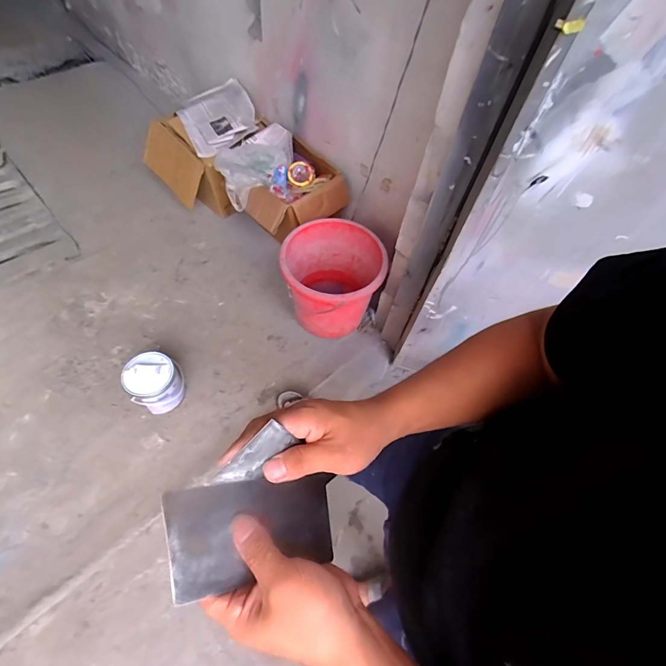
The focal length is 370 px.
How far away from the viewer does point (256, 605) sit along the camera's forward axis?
256mm

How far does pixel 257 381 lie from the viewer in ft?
4.551

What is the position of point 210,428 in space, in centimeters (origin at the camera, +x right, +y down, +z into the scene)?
(-42.9, 33.2, 127.5)

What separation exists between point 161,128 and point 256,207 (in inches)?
25.07

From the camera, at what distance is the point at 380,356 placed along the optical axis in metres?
1.475

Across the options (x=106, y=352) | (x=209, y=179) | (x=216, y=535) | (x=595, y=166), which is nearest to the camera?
(x=216, y=535)

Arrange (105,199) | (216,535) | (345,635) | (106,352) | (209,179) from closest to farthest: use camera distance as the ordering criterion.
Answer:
(345,635)
(216,535)
(106,352)
(209,179)
(105,199)

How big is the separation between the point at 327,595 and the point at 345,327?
117.6 centimetres

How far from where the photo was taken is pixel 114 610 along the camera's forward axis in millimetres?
948

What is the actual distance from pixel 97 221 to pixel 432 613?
2.049 m

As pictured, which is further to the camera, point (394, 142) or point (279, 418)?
point (394, 142)

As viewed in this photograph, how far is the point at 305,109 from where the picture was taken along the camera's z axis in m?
1.539

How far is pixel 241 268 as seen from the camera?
164.0 cm

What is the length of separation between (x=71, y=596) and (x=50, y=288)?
1.176m

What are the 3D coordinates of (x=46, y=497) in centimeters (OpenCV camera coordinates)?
(-85.9, 49.3, 109.5)

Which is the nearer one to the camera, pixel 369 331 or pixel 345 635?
pixel 345 635

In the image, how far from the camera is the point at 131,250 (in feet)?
5.522

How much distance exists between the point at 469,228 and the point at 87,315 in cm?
145.4

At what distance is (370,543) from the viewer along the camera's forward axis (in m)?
1.161

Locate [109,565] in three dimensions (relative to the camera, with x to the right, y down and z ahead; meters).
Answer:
(-0.620, 0.646, 1.014)

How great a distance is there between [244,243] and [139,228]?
0.530m

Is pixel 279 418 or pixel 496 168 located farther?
pixel 496 168

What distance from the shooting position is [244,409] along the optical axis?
1.334 meters
